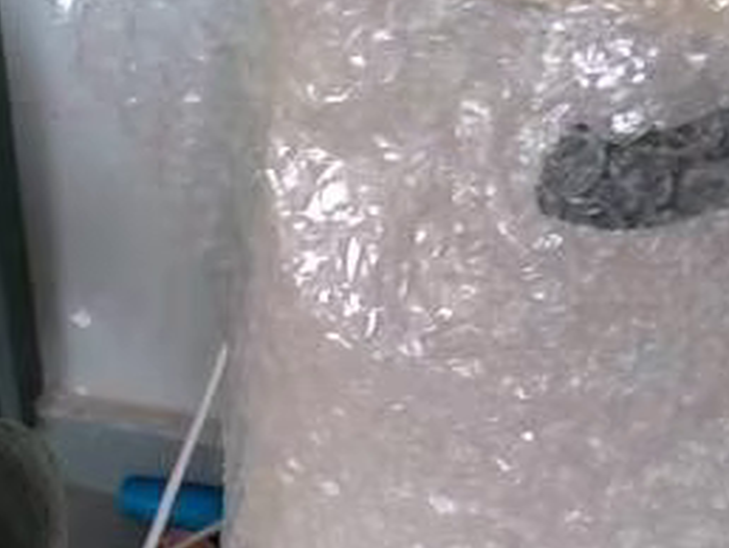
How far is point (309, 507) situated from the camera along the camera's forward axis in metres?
0.265

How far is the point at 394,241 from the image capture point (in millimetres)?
223

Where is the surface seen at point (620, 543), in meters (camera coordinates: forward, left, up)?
(0.236, -0.053, -0.056)

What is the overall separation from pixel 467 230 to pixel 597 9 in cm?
4.5

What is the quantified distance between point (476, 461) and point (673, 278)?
58 millimetres

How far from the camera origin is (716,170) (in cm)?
19.9

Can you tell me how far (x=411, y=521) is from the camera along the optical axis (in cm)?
25.0

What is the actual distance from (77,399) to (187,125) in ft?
2.713

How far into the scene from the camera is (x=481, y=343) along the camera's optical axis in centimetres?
22.5

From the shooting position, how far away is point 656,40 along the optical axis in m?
0.193

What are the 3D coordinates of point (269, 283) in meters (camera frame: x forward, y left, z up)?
(0.245, 0.020, -0.003)

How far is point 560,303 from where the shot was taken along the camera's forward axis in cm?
21.7

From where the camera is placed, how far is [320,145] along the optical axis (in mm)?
222

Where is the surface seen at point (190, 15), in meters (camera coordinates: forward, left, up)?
(0.232, 0.034, 0.050)

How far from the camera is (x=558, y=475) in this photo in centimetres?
23.3

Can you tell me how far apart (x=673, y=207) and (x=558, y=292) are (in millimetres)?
26
